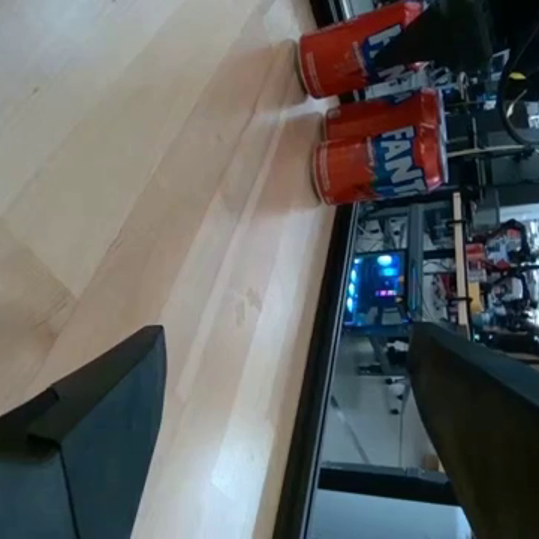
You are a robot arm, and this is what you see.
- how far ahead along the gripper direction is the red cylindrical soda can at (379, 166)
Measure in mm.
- Roughly 382mm ahead of the tips.
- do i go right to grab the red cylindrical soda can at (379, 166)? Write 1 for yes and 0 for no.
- 1
